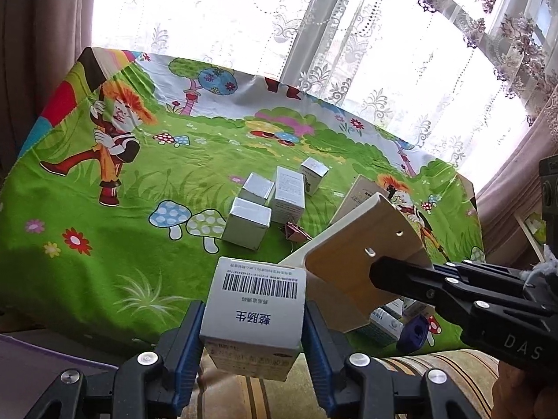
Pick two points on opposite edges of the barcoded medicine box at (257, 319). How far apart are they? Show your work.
Actual span ~ 3.9 cm
Edges: (204, 312), (302, 326)
Span in pixels = sqrt((302 - 204)**2 + (326 - 312)**2) = 99 px
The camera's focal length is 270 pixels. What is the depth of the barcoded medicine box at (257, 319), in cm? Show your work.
Distance = focal length * actual span / span in pixels = 270 * 3.9 / 99 = 10.6 cm
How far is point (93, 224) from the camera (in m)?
0.267
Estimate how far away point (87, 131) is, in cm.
32.1
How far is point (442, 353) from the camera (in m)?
0.263
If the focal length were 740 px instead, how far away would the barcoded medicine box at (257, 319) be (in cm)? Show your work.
Distance = focal length * actual span / span in pixels = 740 * 3.9 / 99 = 29.2 cm
